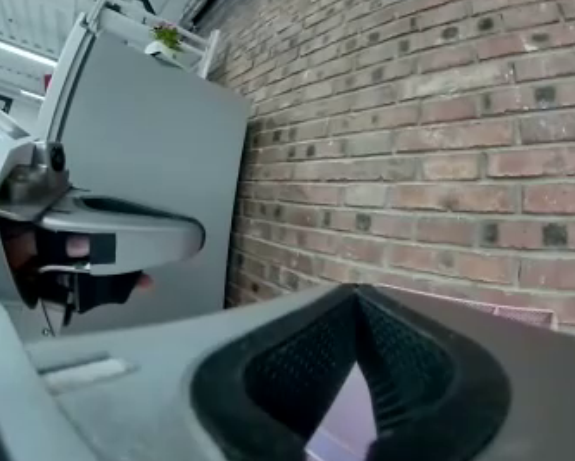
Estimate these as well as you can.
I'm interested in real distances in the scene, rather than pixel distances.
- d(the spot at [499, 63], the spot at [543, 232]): 31.4 centimeters
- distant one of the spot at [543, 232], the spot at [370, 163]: the spot at [370, 163]
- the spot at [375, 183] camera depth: 51.9 centimeters
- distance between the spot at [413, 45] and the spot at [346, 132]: 26.0 centimeters
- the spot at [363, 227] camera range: 54.5 centimeters
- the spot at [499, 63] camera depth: 29.6 centimeters
